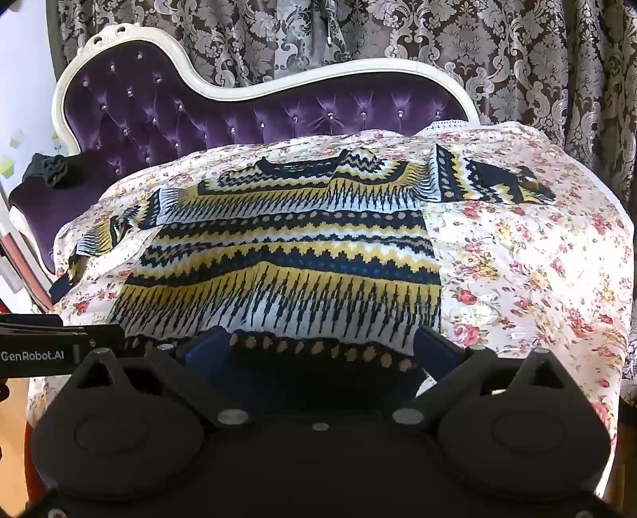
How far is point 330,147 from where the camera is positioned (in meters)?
0.628

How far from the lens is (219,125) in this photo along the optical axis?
75.4 centimetres

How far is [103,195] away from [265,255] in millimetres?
690

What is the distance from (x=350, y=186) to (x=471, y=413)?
1.318 feet

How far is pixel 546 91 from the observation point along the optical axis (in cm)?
50.5

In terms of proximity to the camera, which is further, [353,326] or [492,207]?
[492,207]

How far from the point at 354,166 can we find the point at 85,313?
0.456 m

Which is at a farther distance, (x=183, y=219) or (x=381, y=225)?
(x=183, y=219)

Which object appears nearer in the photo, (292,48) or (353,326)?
(353,326)

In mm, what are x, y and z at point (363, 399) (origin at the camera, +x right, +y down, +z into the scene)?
(29, 97, 194)

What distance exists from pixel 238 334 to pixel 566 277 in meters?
0.386

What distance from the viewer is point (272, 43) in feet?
2.037

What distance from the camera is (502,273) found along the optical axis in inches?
11.42

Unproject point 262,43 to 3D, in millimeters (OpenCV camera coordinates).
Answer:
(-161, -586, 629)

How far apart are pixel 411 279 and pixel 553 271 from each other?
206mm

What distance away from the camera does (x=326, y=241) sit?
309 millimetres

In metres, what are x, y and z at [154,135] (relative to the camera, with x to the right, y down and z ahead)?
(-0.508, -0.383, 0.738)

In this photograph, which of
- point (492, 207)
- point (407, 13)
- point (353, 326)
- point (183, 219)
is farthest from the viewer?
point (407, 13)

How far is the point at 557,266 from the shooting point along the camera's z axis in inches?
11.68

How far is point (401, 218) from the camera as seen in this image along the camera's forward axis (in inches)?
14.46

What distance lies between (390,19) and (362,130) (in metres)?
0.317

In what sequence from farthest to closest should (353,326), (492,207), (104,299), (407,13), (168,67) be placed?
(168,67) → (407,13) → (492,207) → (104,299) → (353,326)

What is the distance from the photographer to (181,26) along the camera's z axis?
2.032ft
